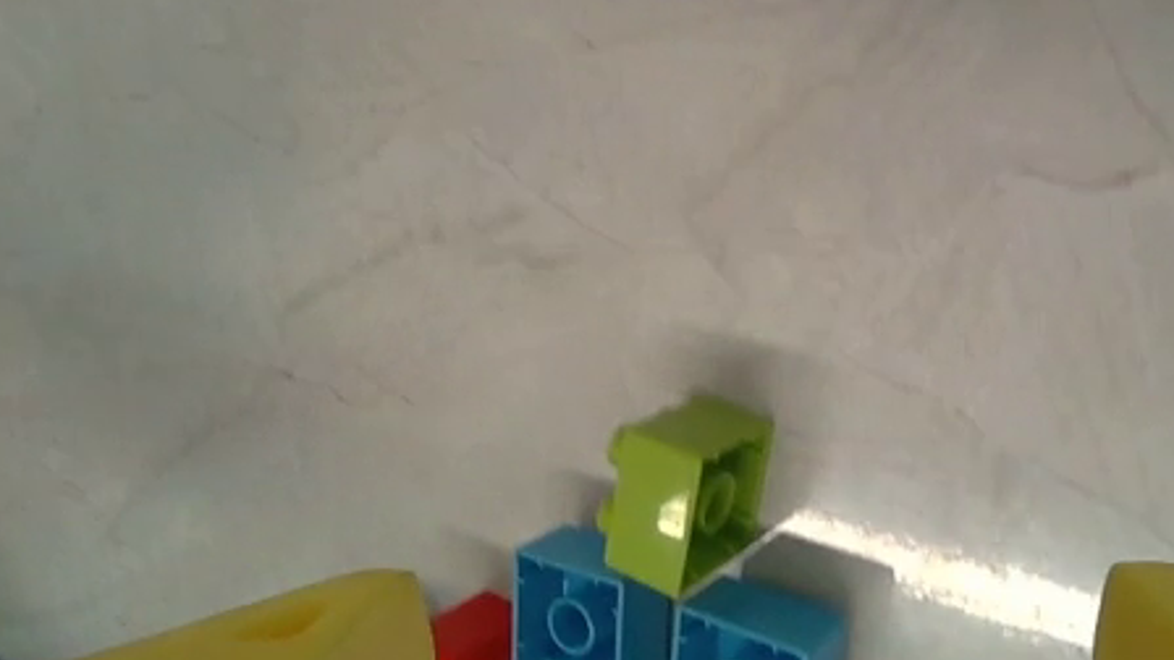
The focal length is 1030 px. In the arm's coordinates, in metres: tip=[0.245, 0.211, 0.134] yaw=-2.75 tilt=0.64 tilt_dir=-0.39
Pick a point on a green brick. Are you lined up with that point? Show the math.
Green brick: pixel (695, 496)
Spot straight below the gripper: (1047, 392)
Error right in the image ≈ -0.064 m
Error up in the image ≈ -0.020 m
Image right, in the arm's axes = (cos(yaw), sin(yaw)) = (cos(-2.75), sin(-2.75)) = (-0.924, -0.382)
Image up, in the arm's axes = (-sin(yaw), cos(yaw)) = (0.382, -0.924)
Move = error right · image right + error up · image up = -0.064 · (-0.924, -0.382) + (-0.020) · (0.382, -0.924) = (0.051, 0.043) m
Target = tip + move = (0.245, 0.211) + (0.051, 0.043) = (0.296, 0.254) m
Length of the move = √(0.051² + 0.043²) = 0.067 m
Lined up (within 0.02 m)? 0.067 ≥ 0.02, so no
